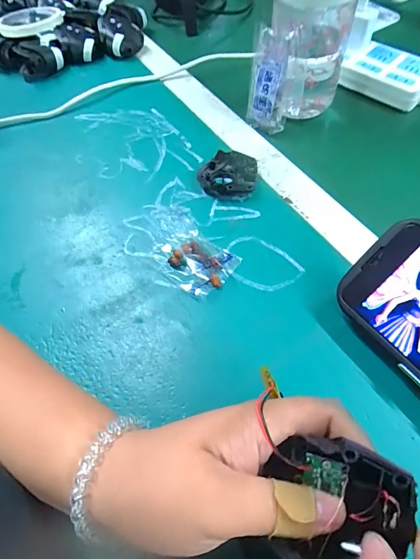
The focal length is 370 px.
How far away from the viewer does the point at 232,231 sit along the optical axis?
0.347 metres

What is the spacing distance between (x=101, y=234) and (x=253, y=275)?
154 millimetres

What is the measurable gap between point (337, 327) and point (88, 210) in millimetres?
269

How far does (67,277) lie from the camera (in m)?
0.334

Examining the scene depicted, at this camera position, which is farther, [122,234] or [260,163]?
[260,163]

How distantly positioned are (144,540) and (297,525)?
6.3cm

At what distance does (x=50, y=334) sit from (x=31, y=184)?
19.7 centimetres

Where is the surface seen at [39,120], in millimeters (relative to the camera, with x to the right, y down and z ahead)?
(-215, -201, 464)

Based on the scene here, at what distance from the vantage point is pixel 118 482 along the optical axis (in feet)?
0.529

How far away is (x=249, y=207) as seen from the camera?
362mm

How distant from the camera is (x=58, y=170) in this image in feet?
1.365

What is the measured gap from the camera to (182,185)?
15.16 inches

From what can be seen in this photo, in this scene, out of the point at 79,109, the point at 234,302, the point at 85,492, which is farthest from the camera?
the point at 79,109

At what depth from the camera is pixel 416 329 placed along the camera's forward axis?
9.80 inches

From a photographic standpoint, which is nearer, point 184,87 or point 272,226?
point 272,226

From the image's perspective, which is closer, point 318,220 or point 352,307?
point 352,307

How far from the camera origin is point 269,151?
408mm

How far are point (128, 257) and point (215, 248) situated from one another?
8.2 centimetres

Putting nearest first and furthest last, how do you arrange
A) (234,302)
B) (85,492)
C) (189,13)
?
(85,492)
(234,302)
(189,13)

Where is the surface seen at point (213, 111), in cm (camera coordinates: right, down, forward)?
(0.4, -20.6, 44.9)

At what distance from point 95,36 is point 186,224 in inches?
14.30

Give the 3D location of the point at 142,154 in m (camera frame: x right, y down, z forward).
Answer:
(-0.077, -0.142, 0.416)

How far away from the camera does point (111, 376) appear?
283mm
